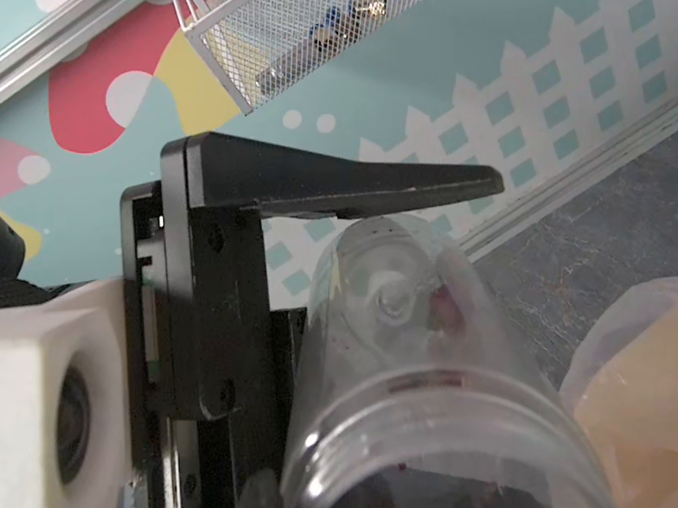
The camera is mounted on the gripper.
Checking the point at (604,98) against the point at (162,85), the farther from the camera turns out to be the point at (604,98).
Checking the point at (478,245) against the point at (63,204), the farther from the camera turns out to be the point at (478,245).
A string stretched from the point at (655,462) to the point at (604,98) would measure 54.8 cm.
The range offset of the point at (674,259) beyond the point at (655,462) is 31.2 cm.
